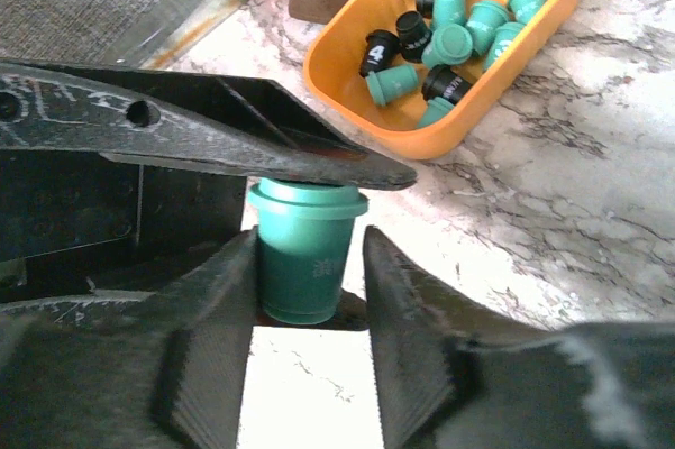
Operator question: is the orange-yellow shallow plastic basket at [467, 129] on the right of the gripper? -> yes
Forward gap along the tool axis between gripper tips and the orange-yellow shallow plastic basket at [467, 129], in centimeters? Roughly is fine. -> 19 centimeters
